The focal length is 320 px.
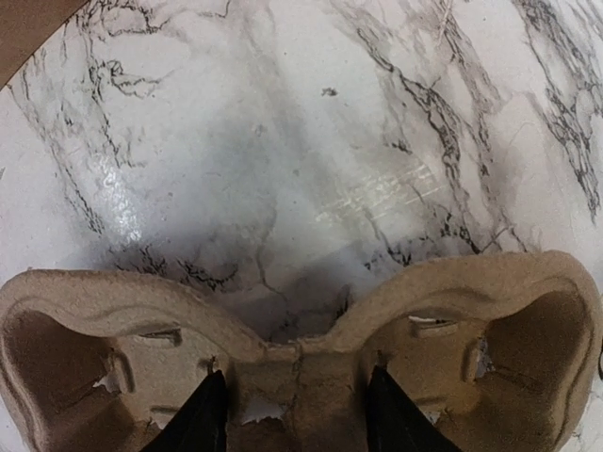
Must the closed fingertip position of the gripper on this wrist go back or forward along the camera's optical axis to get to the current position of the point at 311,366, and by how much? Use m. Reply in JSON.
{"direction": "back", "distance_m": 0.020}

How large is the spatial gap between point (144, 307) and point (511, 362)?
0.429ft

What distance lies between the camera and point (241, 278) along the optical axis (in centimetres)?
11.2

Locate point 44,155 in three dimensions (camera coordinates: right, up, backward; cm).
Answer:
(-10.5, 2.9, -10.8)

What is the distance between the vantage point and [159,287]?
0.230 feet

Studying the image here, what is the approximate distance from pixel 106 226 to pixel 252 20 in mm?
96

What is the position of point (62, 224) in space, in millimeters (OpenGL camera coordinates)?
(-94, -1, -110)

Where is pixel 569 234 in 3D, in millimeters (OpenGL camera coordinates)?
(128, -5, -113)

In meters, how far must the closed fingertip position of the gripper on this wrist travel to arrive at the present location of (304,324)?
0.026

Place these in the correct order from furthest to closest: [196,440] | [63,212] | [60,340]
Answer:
[63,212]
[60,340]
[196,440]

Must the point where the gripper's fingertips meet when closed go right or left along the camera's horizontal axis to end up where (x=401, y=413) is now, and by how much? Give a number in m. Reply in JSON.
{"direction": "right", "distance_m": 0.025}

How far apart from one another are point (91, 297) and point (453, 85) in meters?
0.140

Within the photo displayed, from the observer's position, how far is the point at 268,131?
109 mm

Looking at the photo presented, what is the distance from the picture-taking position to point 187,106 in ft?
0.354

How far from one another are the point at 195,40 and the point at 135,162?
0.051 metres

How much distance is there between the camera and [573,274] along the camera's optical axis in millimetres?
69

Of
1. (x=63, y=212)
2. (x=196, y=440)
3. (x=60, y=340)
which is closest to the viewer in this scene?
(x=196, y=440)

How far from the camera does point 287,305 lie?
0.113 m

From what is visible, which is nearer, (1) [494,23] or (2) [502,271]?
(2) [502,271]

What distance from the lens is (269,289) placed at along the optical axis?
113 millimetres

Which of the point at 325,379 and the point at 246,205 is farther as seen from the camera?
the point at 246,205

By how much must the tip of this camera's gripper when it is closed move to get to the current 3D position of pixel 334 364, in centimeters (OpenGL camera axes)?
(0.9, 1.7, 1.9)

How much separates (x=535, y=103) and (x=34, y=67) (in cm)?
22.7

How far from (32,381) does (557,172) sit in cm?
22.0

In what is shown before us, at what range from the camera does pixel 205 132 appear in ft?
0.356

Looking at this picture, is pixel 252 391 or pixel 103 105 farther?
pixel 103 105

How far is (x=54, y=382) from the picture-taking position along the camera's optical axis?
8.3 cm
